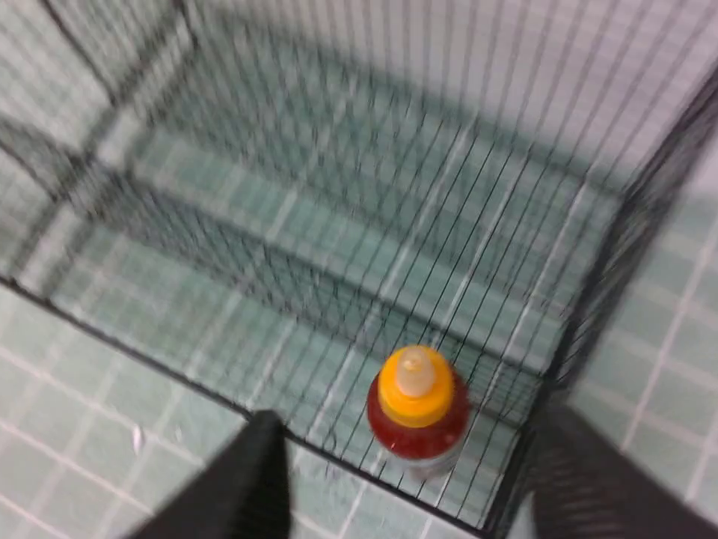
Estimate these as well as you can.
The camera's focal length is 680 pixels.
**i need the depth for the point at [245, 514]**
Estimated at 89 mm.

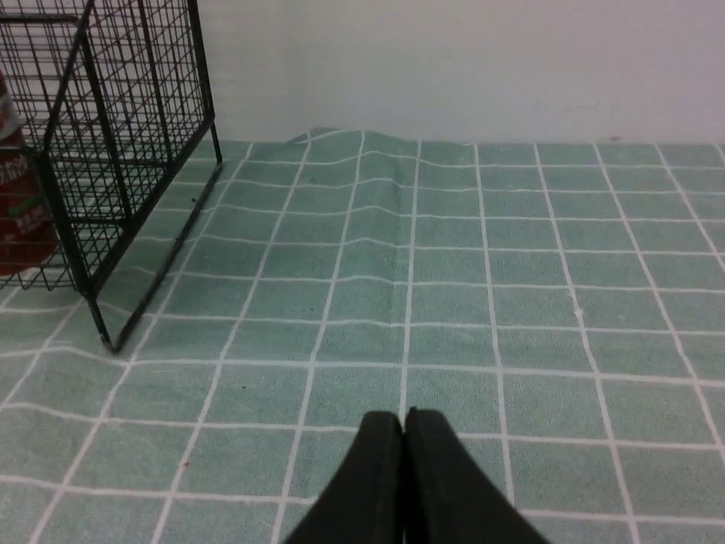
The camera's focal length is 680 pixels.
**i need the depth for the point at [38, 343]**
Estimated at 380 mm.

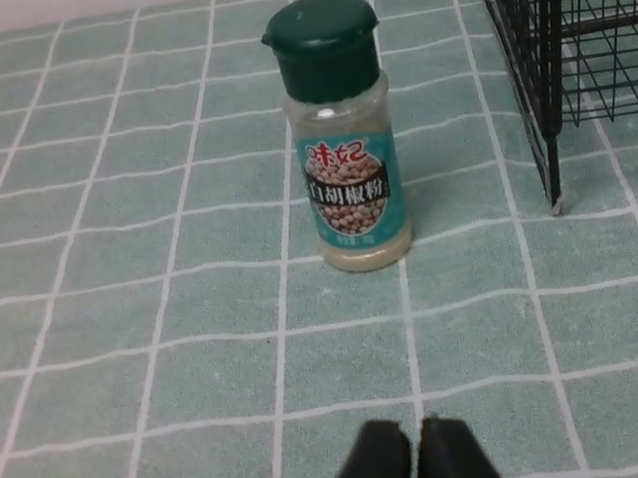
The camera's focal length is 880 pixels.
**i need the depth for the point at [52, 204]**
Estimated at 420 mm.

